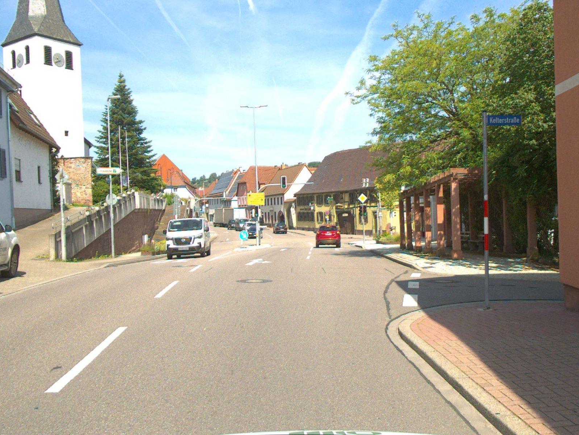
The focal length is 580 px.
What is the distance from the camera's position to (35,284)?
1436cm

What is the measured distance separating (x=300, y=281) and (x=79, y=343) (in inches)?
277

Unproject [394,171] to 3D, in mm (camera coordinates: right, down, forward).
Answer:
(4536, -1886, 25185)

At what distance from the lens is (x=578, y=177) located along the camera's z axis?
810cm

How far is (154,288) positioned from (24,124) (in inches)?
902

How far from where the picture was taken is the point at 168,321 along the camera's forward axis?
8402mm

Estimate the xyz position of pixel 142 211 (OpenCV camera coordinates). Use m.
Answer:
(-12.48, -0.45, 49.91)

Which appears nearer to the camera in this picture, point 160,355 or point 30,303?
point 160,355

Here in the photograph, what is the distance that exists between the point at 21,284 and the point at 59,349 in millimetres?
8970

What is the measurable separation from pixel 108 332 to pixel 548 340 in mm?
5447

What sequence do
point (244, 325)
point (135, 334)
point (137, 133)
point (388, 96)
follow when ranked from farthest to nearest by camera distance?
point (137, 133) → point (388, 96) → point (244, 325) → point (135, 334)

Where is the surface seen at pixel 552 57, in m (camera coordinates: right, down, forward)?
(4.05, -2.34, 8.89)

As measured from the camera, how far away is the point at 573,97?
26.8 feet

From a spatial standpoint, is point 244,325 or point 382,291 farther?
point 382,291

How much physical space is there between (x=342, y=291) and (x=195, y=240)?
59.0 feet

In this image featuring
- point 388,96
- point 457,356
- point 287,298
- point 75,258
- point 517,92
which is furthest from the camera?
point 388,96

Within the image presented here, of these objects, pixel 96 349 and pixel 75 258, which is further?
pixel 75 258

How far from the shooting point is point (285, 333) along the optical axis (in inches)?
298

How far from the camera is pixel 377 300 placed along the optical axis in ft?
34.2

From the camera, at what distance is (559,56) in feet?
28.3

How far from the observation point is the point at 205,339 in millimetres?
7305

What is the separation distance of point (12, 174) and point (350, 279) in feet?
73.8

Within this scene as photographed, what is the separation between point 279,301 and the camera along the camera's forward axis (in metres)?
10.6
